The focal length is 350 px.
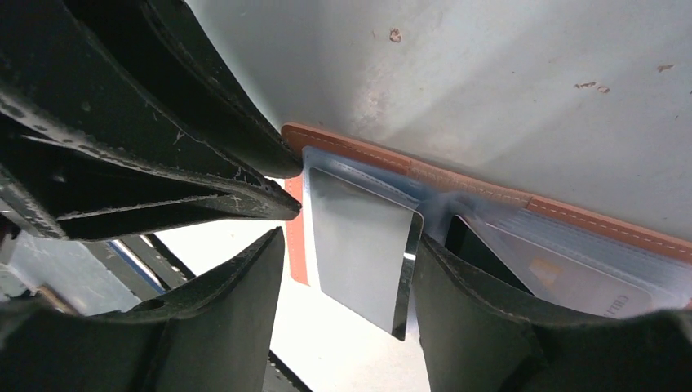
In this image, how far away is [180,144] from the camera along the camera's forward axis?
9.1 cm

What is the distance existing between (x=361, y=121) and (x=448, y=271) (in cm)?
6.6

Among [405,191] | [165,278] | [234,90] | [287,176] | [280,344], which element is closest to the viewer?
[234,90]

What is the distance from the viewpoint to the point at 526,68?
3.97 inches

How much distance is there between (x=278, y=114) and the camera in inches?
5.96

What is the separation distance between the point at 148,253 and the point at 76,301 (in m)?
0.338

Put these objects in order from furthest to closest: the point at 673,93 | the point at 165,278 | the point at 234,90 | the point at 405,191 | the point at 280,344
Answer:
the point at 165,278 > the point at 280,344 > the point at 405,191 > the point at 234,90 > the point at 673,93

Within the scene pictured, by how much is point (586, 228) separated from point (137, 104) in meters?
0.136

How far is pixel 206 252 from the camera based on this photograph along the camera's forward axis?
0.254 meters

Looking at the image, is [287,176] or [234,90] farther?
[287,176]

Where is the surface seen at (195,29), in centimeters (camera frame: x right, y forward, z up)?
(-4.5, 10.1, 4.8)

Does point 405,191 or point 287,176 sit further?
point 287,176

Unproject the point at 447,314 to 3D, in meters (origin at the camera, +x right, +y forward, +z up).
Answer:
(0.026, 0.092, -0.031)

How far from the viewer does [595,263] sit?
120 mm

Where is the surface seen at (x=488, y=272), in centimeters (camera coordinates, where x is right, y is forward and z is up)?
(4.9, 12.3, -2.7)

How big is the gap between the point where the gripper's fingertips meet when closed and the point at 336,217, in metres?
0.012

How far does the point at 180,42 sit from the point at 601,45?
11.1cm

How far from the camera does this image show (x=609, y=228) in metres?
0.113

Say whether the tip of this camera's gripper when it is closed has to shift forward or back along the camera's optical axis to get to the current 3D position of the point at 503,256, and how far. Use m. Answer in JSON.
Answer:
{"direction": "back", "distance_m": 0.027}

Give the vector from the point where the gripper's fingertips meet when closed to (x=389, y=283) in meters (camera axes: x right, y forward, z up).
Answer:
(0.020, 0.012, -0.023)

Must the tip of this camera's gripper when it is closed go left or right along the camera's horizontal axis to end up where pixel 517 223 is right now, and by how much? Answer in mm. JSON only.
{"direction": "right", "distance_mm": 62}

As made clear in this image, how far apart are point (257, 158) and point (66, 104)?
0.083m

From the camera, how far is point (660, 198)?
4.09 inches

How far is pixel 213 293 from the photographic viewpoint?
0.081m

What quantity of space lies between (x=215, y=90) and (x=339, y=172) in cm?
5.8

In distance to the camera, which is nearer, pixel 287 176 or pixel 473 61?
pixel 473 61

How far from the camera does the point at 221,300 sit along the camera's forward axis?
7.7cm
